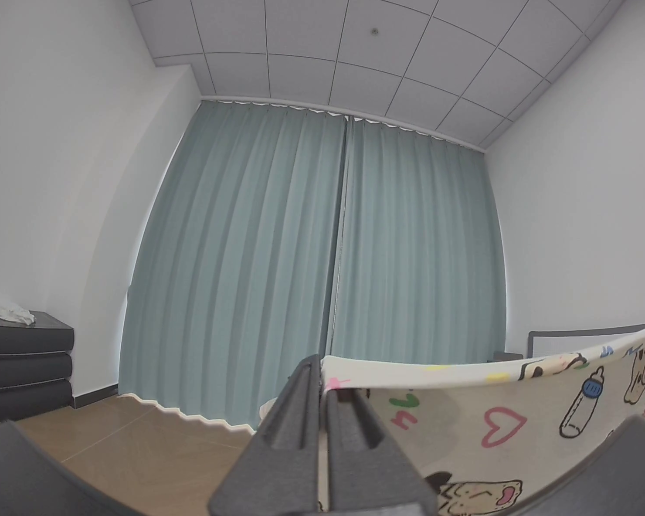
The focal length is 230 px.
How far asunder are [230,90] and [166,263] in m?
1.821

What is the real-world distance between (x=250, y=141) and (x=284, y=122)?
404 mm

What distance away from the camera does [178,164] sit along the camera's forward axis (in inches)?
68.62

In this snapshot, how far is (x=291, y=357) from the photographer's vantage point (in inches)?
60.74

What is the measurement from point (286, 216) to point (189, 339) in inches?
47.52

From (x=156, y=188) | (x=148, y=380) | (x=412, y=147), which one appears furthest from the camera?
(x=412, y=147)

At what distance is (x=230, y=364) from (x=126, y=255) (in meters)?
1.153

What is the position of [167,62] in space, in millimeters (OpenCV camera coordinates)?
(-1512, -1873, 1436)

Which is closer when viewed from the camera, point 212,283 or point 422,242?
point 212,283

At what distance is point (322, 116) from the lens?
205.0 cm

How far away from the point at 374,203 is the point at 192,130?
6.271 feet

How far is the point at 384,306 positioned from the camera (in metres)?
1.682

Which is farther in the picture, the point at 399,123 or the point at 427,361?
the point at 399,123

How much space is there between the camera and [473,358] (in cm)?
167.4

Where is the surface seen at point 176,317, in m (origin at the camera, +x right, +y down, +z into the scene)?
(-1.091, 0.456, 1.498)

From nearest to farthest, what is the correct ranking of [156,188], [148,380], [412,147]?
[148,380] → [156,188] → [412,147]

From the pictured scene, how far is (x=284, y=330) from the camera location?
1.579 metres

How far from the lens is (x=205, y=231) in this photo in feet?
5.449

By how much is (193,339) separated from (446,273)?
2.102m

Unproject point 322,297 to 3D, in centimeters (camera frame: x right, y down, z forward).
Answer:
(0.1, 29.3, 164.9)

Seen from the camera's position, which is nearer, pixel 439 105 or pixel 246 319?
pixel 246 319

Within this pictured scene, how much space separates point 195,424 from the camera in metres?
1.289

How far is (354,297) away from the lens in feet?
5.470
